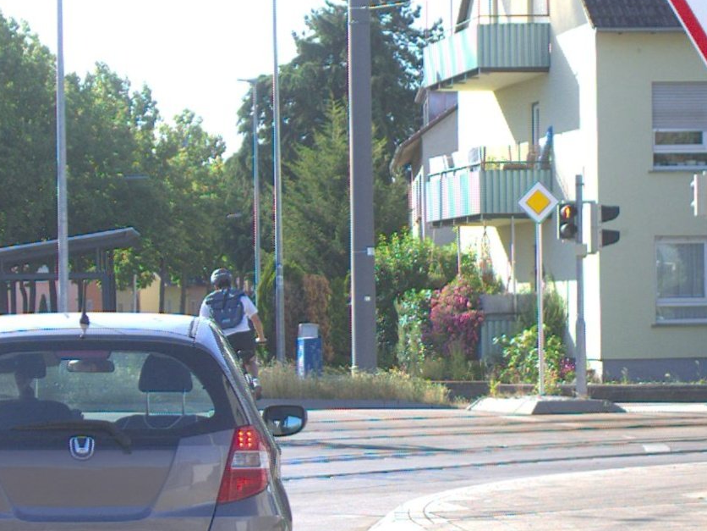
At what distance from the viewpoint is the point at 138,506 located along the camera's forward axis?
427 inches

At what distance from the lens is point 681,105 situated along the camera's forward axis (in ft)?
172

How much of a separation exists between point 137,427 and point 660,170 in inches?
1642

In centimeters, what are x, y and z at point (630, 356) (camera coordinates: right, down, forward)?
(494, 162, 5212)

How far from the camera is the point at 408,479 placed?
2544 centimetres

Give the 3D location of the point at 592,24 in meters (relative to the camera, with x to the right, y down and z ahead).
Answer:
(4.41, -4.42, 54.17)

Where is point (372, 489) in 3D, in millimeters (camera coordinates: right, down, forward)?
(165, 1879, 24510)

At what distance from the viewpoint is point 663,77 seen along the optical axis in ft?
172

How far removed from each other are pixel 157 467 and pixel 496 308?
44.1 meters

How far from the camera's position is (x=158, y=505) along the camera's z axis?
35.6ft

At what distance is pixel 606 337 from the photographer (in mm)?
53613

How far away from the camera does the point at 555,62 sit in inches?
2174

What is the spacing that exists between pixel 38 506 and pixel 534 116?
48220 mm

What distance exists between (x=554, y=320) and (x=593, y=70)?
4.68m

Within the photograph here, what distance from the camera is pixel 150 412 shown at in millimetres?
10953

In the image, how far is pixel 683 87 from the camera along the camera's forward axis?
5247 cm
